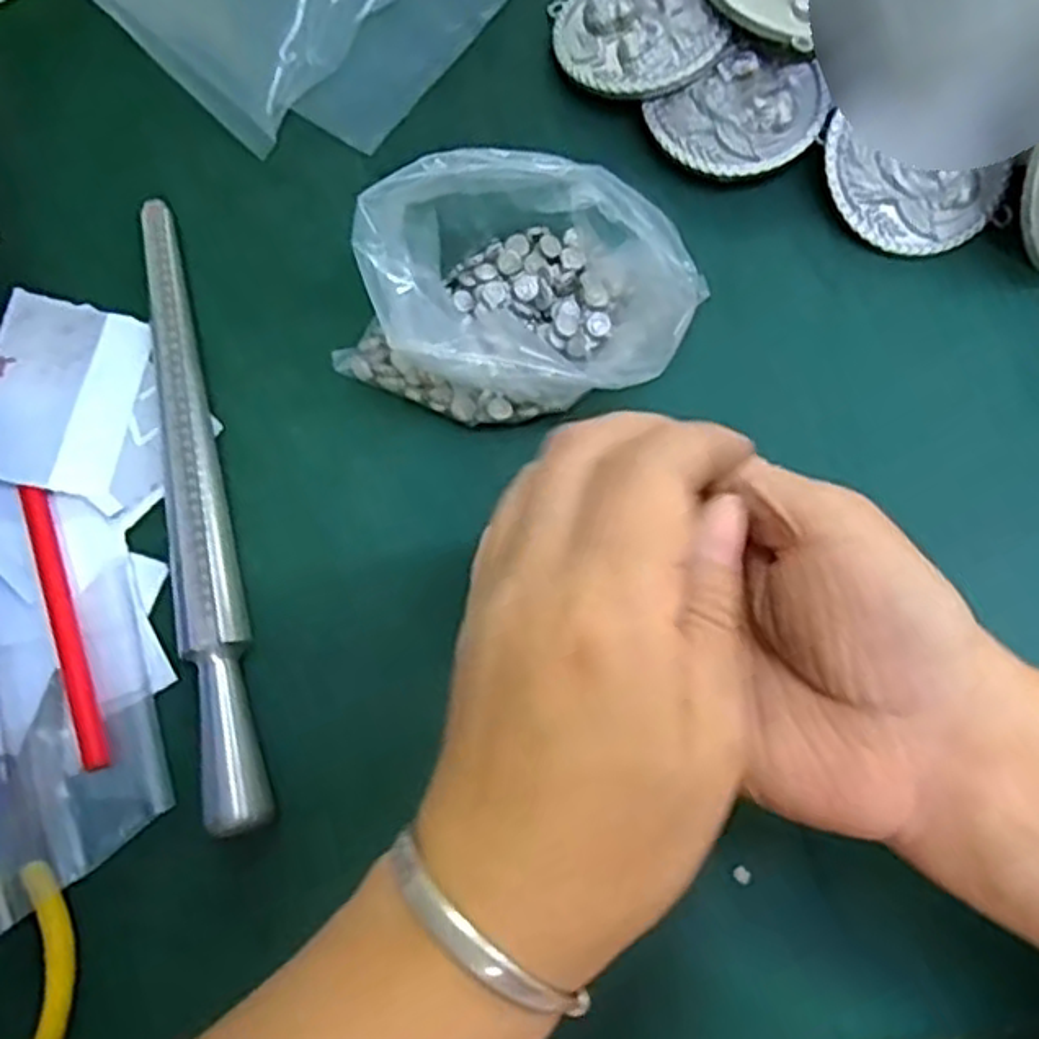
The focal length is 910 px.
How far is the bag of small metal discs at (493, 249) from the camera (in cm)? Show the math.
Edges: (364, 286), (707, 286)
True span ≈ 12.1 cm
Span in pixels = 707 − 364 = 343 px
Distance from the camera = focal length × true span ÷ span in pixels = 910 × 12.1 ÷ 343 = 32.1 cm
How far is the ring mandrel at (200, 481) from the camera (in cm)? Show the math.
Edges: (151, 199), (240, 832)
True span ≈ 22.8 cm
Span in pixels = √((240 − 151)² + (832 − 199)²) = 639 px
Distance from the camera = focal length × true span ÷ span in pixels = 910 × 22.8 ÷ 639 = 32.5 cm
